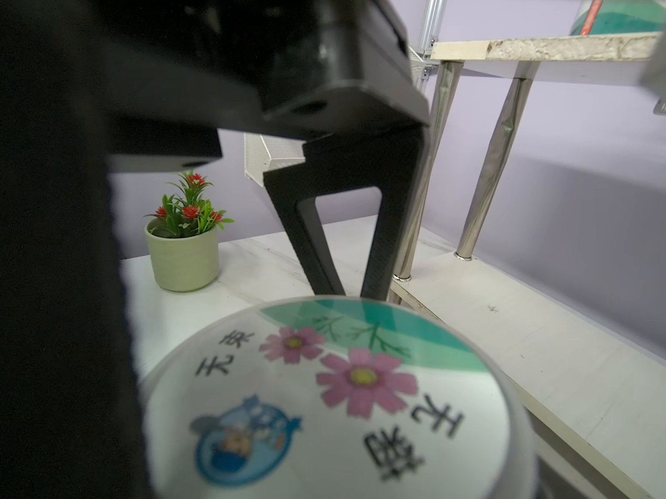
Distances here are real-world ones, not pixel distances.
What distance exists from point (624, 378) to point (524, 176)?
402 millimetres

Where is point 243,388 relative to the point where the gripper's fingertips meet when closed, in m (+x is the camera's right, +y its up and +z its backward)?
(-0.016, 0.021, 0.037)

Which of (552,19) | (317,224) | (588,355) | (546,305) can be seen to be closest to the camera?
(317,224)

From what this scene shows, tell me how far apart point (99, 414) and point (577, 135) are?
71.4 cm

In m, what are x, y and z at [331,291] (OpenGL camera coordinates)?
(-0.001, -0.016, -0.114)

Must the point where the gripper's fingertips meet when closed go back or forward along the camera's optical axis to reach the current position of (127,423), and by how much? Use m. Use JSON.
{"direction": "back", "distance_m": 0.063}

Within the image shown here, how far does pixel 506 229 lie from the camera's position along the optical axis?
25.66 inches

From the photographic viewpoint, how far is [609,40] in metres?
0.197

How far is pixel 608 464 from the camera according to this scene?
0.801 feet

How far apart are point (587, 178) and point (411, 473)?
67.6cm

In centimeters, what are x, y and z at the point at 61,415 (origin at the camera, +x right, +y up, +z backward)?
(-2.7, -1.5, -2.7)

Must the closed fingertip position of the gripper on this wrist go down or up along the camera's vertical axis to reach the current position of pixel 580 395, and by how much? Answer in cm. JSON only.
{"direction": "down", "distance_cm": 9.0}

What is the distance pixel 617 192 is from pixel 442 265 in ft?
1.062

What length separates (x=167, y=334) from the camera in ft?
1.206

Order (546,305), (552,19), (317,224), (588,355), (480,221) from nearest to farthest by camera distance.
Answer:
(317,224)
(588,355)
(546,305)
(480,221)
(552,19)

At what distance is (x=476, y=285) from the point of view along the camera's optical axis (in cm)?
44.9

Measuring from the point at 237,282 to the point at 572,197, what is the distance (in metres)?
0.640

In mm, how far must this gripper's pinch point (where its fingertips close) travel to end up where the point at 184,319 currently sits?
367

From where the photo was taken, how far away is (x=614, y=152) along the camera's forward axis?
0.490 m

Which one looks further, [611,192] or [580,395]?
[611,192]

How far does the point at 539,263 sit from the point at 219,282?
2.120 feet

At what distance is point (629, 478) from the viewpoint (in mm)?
235

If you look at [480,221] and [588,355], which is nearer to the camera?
[588,355]

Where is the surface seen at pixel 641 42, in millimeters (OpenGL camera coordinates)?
(199, 125, -186)

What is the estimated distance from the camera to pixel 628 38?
0.623 feet

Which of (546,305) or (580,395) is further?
(546,305)

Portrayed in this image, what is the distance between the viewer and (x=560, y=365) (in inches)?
12.96
